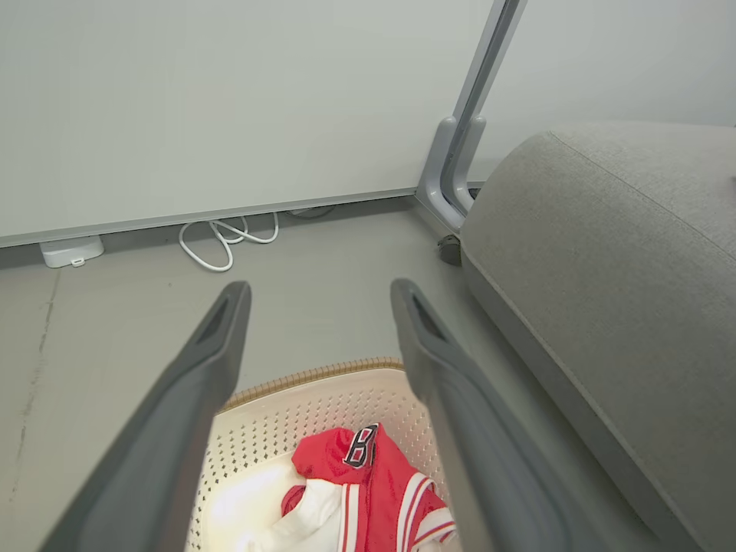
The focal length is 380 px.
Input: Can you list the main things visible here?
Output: Basket, red and white clothing, white cable, grey upholstered seat, gripper fingers
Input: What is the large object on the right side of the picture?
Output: A grey upholstered piece of furniture
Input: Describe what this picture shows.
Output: A gripper is held above a light-coloured basket with red and white clothing in it, on a grey floor beside a grey upholstered piece of furniture and a white panel.
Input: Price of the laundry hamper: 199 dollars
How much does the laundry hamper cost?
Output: The laundry hamper costs 199 dollars.
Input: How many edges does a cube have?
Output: A cube has 12 edges.
Input: From where this photo was taken, how far away is the point at column 583, row 53?
Output: 779 mm
